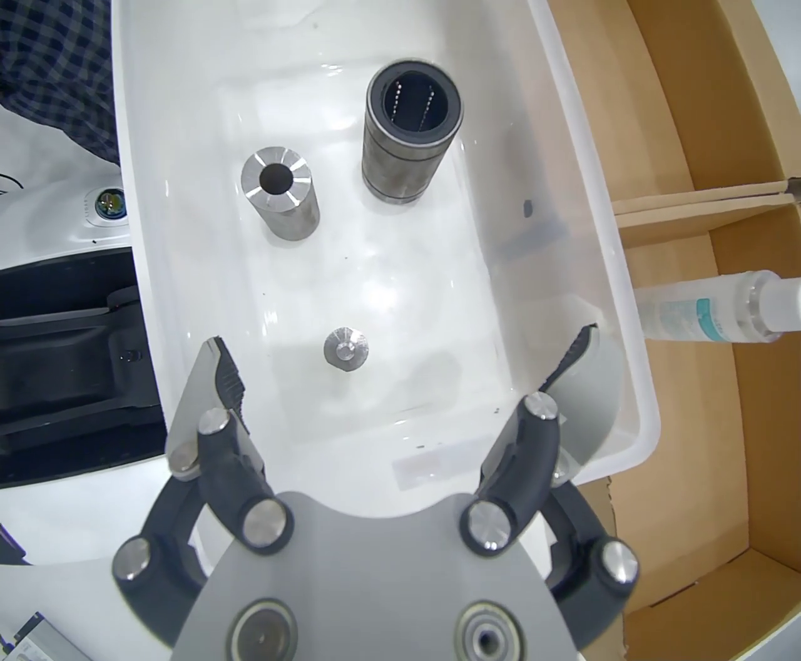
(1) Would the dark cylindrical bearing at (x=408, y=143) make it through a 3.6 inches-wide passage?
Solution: Yes
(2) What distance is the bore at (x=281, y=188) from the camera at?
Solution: 6.8 inches
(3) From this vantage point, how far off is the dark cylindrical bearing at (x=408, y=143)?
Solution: 5.8 inches
